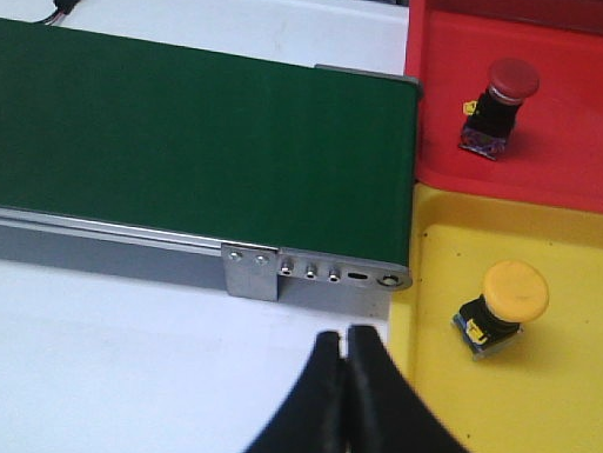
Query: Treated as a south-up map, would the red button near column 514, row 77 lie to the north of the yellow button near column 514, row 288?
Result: No
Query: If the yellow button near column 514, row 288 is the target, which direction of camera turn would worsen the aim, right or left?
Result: Left
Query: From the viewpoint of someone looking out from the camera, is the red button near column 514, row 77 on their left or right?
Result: Right
